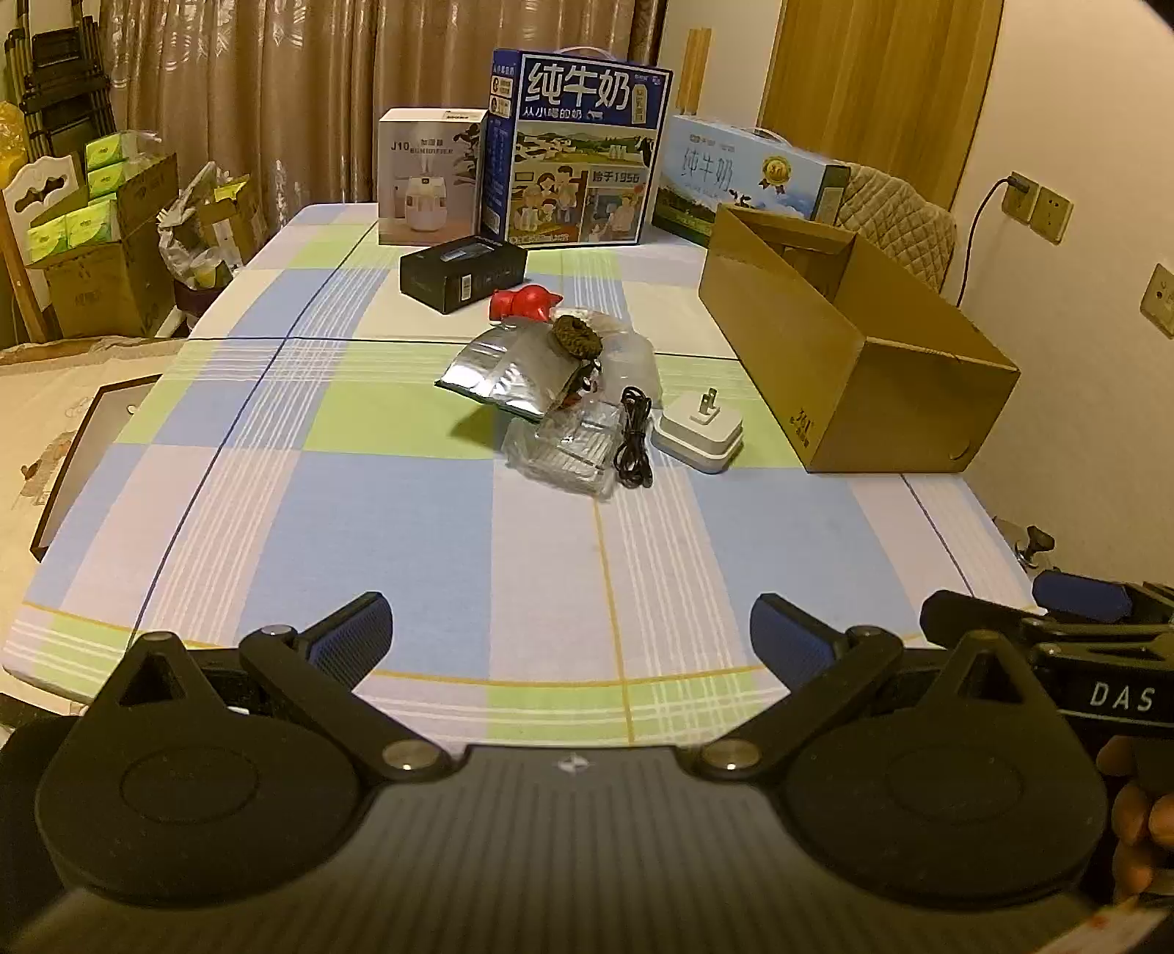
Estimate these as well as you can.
If an outpainting tool extended the scene outward past the white plug adapter, away from the silver foil pouch, which border would grow, right or left?
right
A tool is carried from the white plug adapter straight over to the silver foil pouch. Does it head right or left in the picture?
left
